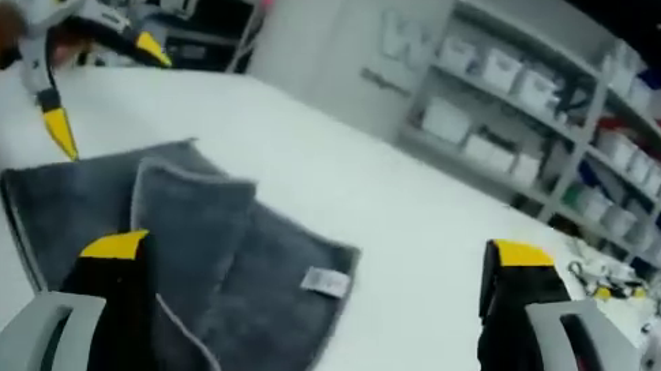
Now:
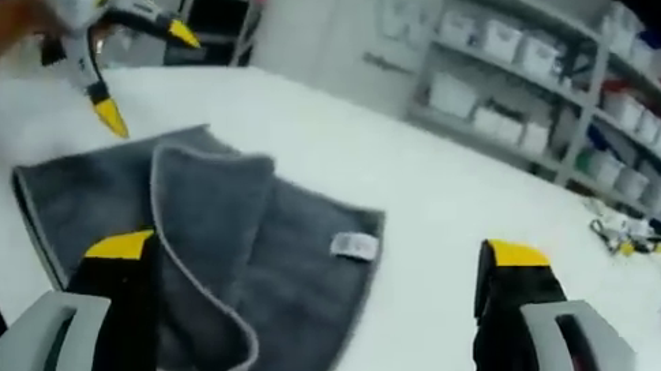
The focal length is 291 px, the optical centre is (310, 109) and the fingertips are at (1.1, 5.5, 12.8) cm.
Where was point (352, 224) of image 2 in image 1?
[326, 260]
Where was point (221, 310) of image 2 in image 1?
[188, 339]
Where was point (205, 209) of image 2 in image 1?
[183, 232]
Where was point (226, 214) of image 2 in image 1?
[204, 240]
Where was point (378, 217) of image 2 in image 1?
[352, 254]
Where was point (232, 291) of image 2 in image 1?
[203, 319]
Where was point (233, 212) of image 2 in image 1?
[211, 237]
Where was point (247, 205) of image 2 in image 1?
[225, 231]
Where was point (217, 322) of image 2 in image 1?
[185, 349]
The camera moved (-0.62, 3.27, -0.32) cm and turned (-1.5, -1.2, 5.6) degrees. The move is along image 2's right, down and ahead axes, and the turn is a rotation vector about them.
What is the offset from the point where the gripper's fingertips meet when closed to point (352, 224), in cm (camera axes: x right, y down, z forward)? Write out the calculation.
Match in image 1: (326, 260)
Lens distortion: too large to triangulate
Estimated depth ~ 34.9 cm
Right of the camera ~ 5.4 cm
Down from the camera ~ 14.7 cm
From the fingertips = (right, down, depth) - fingertips = (5.4, 14.7, 34.9) - (1.1, 5.5, 12.8) = (4.3, 9.2, 22.1) cm
Between the fingers? no
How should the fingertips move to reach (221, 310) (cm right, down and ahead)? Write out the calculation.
Match in image 1: (188, 339)
Lens distortion: too large to triangulate
Estimated depth ~ 15.0 cm
Right of the camera ~ -5.8 cm
Down from the camera ~ 13.1 cm
From the fingertips = (right, down, depth) - fingertips = (-5.8, 13.1, 15.0) - (1.1, 5.5, 12.8) = (-6.9, 7.6, 2.2) cm
Between the fingers? no
